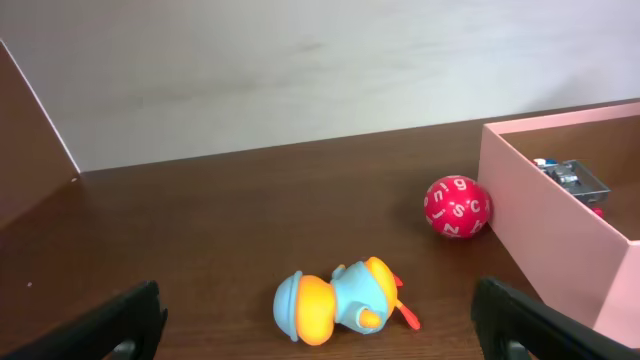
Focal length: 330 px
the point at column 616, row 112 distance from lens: 12.4in
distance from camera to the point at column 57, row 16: 21.9in
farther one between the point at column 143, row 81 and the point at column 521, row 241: The point at column 143, row 81
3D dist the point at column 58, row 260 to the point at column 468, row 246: 20.0in
